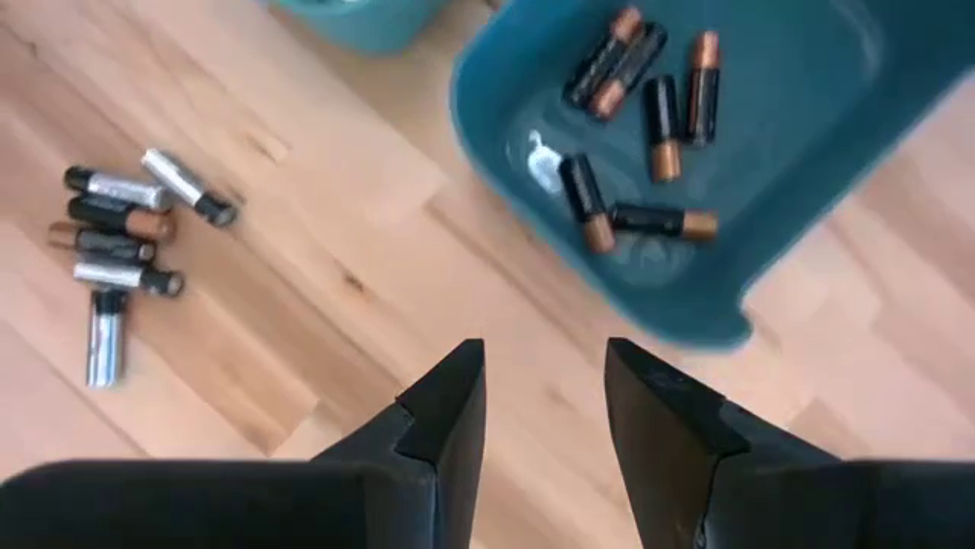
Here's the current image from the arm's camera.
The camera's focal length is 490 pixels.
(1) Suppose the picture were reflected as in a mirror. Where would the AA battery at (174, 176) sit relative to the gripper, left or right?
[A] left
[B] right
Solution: [B] right
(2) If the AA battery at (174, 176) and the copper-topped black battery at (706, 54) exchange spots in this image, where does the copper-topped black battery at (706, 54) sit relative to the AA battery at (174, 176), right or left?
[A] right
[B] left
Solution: [B] left
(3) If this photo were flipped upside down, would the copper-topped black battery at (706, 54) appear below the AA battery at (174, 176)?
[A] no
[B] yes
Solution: [B] yes
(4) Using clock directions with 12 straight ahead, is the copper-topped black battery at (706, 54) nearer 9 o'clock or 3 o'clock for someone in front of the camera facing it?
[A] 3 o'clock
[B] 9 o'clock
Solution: [B] 9 o'clock
